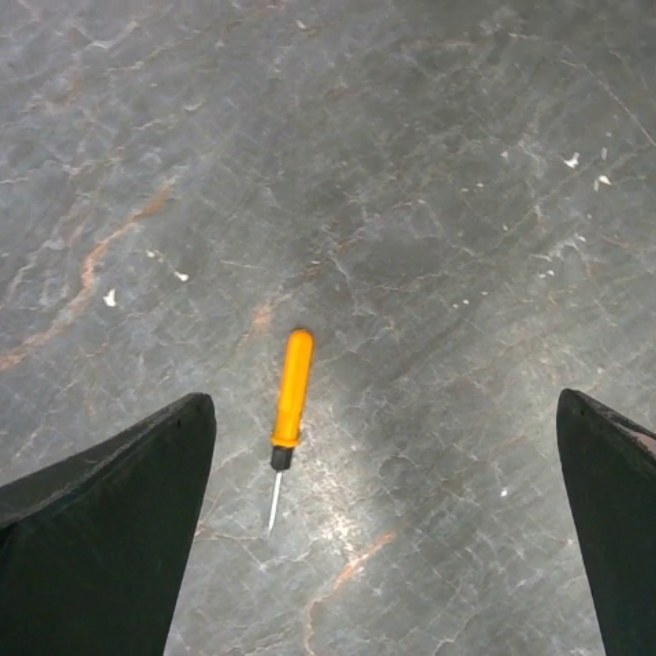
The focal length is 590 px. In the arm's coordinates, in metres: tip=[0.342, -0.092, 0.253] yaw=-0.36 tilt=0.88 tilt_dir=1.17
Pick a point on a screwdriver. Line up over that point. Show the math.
Screwdriver: at (298, 347)
Where the gripper would land: (365, 355)
Gap right in the image ≈ -0.043 m
Gap up in the image ≈ 0.006 m
Image right, in the arm's axes = (cos(yaw), sin(yaw)) = (cos(-0.36), sin(-0.36)) = (0.936, -0.352)
Image up, in the arm's axes = (-sin(yaw), cos(yaw)) = (0.352, 0.936)
Move = gap right × image right + gap up × image up = -0.043 × (0.936, -0.352) + 0.006 × (0.352, 0.936) = (-0.038, 0.021) m
Target = tip + move = (0.342, -0.092) + (-0.038, 0.021) = (0.304, -0.071) m
Distance to move = √((-0.038)² + 0.021²) = 0.043 m
Lined up before the move (within 0.02 m)? 0.043 ≥ 0.02, so no
